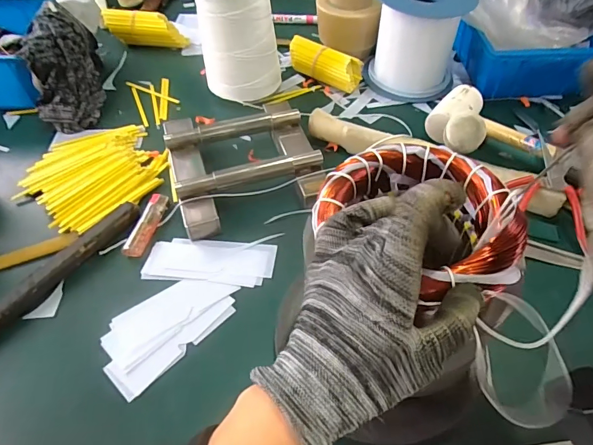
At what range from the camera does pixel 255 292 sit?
44.0cm

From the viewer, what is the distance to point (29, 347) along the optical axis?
1.343 ft

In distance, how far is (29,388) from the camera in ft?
1.263

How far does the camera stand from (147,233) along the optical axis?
0.488 metres

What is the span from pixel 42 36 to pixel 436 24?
0.551 meters

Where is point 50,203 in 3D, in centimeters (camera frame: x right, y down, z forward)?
(-28.2, -2.3, 51.1)

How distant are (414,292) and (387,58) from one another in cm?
54.4

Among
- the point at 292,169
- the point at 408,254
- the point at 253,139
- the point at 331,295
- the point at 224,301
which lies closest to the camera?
the point at 408,254

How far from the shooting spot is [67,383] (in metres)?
0.386

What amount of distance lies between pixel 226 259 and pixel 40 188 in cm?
25.3

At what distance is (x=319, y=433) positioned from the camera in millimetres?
192

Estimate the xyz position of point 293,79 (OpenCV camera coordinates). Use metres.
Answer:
(-0.004, -0.233, 0.682)

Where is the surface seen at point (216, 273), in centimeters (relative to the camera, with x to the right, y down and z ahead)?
(-8.4, 5.4, 45.3)

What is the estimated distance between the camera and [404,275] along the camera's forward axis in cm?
19.4

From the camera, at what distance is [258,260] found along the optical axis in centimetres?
46.3

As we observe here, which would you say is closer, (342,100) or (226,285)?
(226,285)

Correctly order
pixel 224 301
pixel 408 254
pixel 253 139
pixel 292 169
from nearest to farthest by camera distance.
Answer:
pixel 408 254, pixel 224 301, pixel 292 169, pixel 253 139

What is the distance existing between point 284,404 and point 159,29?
71.4 cm

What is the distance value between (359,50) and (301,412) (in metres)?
0.647

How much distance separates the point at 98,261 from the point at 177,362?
15.5 cm

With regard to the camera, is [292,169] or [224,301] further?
[292,169]

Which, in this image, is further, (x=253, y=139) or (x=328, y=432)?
(x=253, y=139)

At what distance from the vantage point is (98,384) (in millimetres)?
383
